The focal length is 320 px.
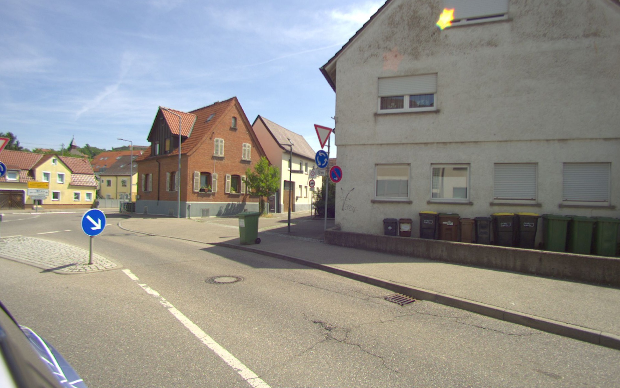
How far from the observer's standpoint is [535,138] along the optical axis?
9.98m

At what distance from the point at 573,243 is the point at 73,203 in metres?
56.4

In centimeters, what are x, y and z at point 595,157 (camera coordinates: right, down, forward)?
(860, -100, 955)

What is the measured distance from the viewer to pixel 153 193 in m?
27.8

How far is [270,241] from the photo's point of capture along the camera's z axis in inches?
474

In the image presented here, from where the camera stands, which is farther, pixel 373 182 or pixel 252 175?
pixel 252 175

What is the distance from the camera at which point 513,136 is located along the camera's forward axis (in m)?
10.1

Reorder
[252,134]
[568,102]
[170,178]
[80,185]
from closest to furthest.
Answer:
[568,102] < [170,178] < [252,134] < [80,185]

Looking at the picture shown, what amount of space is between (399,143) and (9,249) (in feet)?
41.7

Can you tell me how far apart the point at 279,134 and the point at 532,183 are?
27606mm

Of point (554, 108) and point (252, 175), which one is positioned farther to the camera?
point (252, 175)

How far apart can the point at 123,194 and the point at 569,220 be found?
59799 mm

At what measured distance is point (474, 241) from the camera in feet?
33.1

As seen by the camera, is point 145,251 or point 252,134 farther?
point 252,134

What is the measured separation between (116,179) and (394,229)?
5728 centimetres

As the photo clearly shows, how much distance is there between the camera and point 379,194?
11.6 meters

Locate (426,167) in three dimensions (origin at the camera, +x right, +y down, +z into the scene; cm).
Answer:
(412, -86, 1096)

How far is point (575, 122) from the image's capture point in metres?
9.66

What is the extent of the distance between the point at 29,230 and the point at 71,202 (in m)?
37.2

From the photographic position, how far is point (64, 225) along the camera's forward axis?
19.1 metres

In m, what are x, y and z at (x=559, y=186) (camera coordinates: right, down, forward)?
(7.72, -0.20, 9.80)

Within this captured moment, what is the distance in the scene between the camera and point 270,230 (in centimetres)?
1663

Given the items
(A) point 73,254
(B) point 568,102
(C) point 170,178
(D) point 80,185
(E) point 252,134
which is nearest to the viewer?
(A) point 73,254
